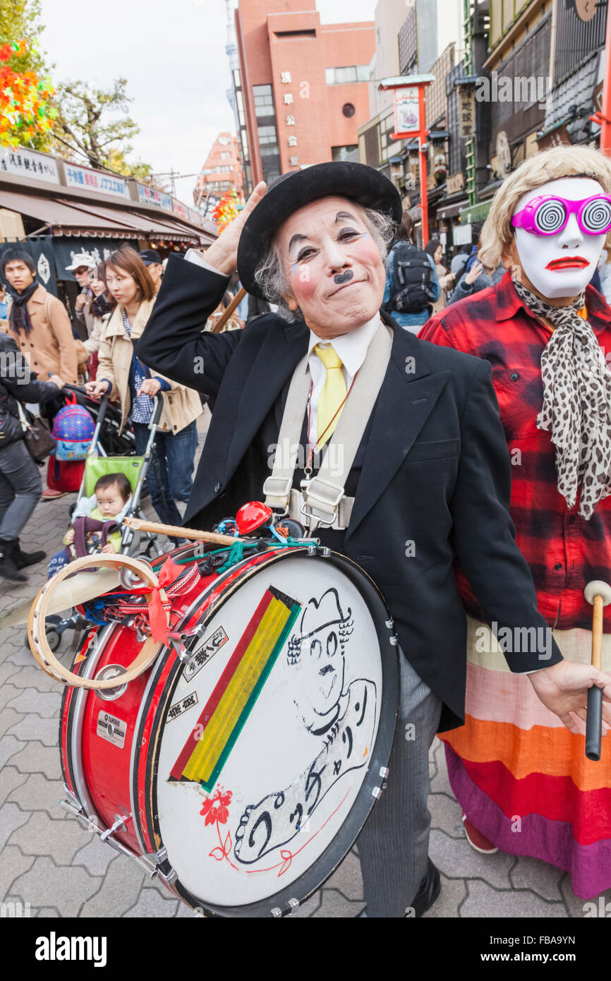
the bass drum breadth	0.546 m
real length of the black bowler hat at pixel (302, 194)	0.271 m
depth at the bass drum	1.069 m
